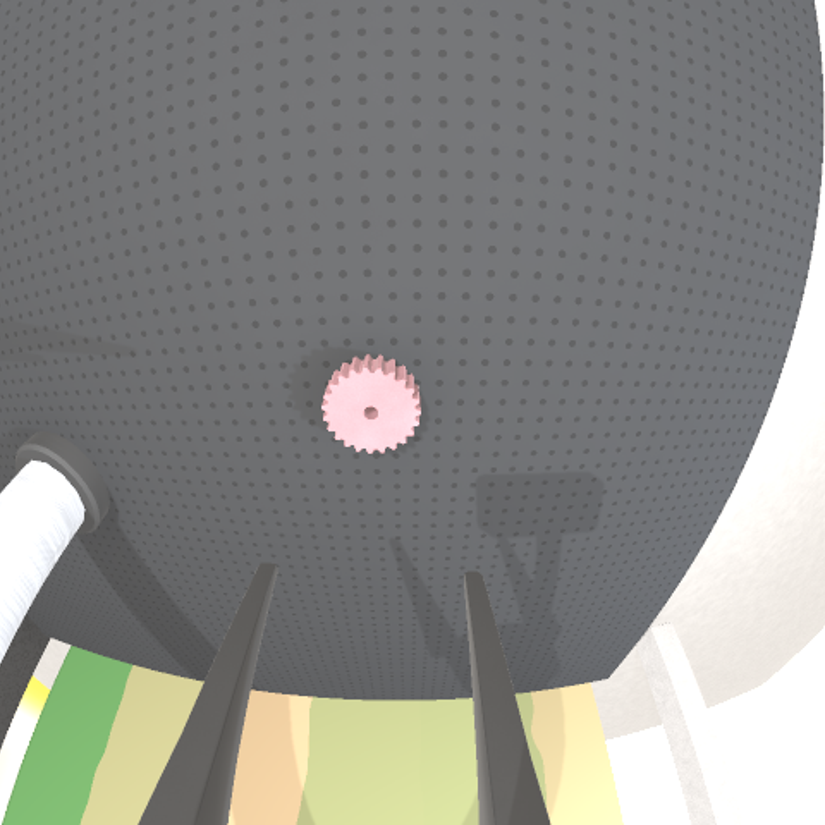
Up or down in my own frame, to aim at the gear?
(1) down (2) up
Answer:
(2) up
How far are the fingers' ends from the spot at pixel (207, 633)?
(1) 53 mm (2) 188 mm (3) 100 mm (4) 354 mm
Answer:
(4) 354 mm
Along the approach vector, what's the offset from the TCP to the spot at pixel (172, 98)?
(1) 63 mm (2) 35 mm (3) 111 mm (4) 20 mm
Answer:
(3) 111 mm
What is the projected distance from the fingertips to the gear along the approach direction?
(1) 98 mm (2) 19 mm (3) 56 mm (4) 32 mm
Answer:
(1) 98 mm
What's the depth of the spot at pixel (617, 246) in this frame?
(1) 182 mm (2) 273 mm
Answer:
(1) 182 mm
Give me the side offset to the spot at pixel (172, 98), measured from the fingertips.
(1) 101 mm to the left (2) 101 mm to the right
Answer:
(1) 101 mm to the left
